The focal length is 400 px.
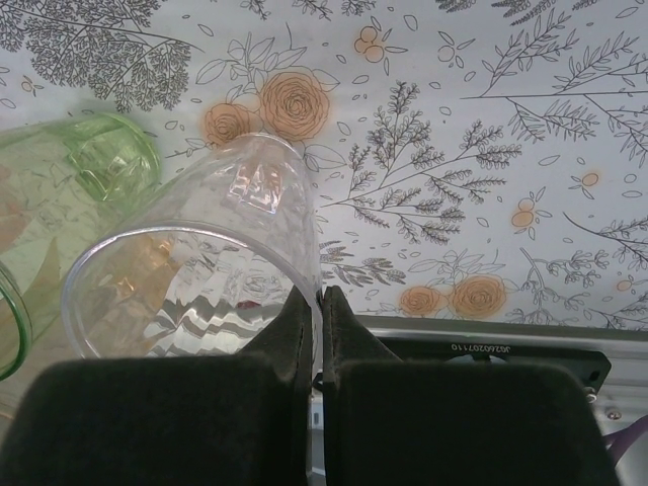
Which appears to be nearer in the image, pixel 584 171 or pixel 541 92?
pixel 541 92

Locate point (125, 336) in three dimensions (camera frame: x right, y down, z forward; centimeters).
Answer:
(-7.7, 3.6, 15.1)

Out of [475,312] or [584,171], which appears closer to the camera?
[584,171]

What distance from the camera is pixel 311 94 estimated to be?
0.220m

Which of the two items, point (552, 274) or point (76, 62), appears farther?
point (552, 274)

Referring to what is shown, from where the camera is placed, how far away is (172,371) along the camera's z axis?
35mm

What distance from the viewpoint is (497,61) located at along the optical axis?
0.676 ft

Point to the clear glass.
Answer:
(203, 253)

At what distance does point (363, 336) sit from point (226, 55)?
7.17 inches

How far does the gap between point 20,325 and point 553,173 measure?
10.49 inches

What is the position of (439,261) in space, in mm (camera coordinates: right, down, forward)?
(77, 14, 271)

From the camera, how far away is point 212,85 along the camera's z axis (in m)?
0.221

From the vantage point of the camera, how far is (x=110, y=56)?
0.709 feet

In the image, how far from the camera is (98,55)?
0.710 feet

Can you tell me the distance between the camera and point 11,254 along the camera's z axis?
13.1 cm

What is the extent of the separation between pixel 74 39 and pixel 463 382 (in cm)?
26.2

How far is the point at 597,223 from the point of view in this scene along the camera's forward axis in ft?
0.816

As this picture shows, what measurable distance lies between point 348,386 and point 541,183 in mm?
243
